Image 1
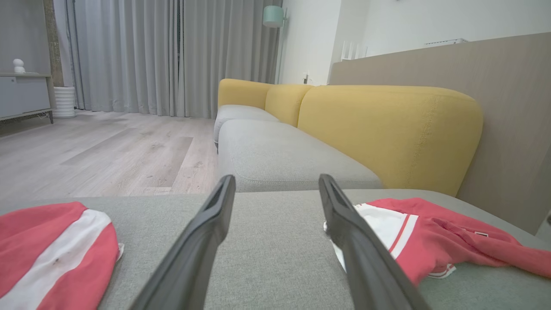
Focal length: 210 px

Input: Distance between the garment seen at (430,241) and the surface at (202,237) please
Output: 296 mm
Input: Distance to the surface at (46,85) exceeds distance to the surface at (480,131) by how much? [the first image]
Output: 1243 mm
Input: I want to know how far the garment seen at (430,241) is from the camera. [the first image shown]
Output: 256 mm
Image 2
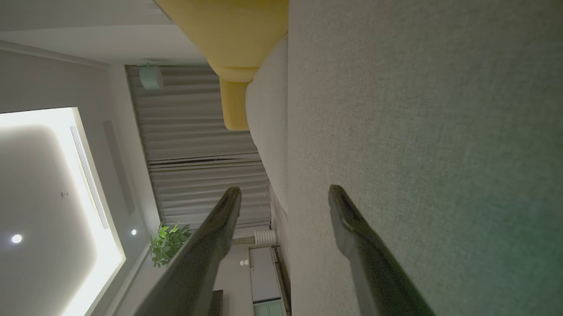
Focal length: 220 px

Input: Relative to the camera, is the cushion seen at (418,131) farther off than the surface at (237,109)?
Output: no
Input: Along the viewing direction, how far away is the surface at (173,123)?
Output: 3463 mm
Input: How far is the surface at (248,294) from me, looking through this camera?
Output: 2891 mm
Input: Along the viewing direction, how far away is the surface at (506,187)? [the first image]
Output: 699 mm
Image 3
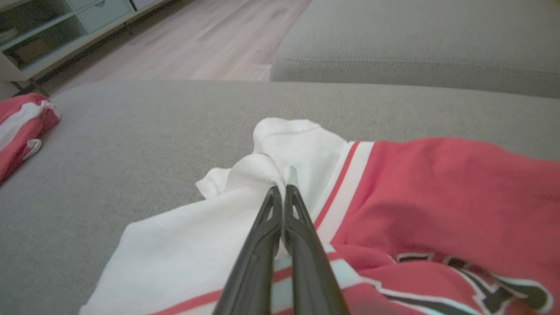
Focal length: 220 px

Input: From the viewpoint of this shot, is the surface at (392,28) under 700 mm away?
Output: yes
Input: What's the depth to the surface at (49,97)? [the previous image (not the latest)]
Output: 2119 mm
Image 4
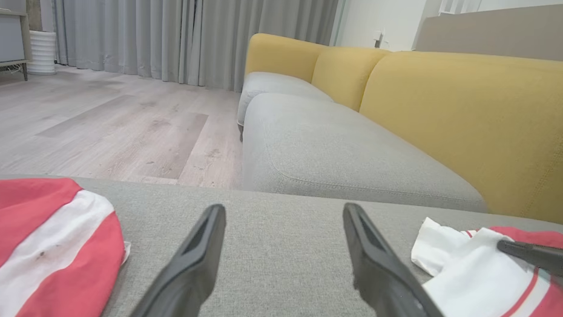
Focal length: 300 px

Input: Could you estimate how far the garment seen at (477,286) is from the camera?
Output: 233 mm
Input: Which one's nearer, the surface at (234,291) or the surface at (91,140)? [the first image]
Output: the surface at (234,291)
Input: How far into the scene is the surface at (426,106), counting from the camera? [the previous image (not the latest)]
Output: 207 mm
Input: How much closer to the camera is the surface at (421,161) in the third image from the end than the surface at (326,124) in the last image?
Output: 853 mm
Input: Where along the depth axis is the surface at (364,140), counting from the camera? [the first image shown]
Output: 938 mm
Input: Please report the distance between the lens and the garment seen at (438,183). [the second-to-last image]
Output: 123 mm
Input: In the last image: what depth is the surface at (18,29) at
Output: 2191 mm
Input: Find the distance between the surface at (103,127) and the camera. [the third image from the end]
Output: 2931 mm
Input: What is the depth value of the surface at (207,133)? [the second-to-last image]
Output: 220 mm
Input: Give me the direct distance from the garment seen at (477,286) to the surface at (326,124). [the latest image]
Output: 761 mm
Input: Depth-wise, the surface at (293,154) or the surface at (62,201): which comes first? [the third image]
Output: the surface at (293,154)
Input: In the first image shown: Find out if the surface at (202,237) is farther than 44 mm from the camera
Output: yes
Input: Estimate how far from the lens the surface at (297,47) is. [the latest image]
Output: 2702 mm
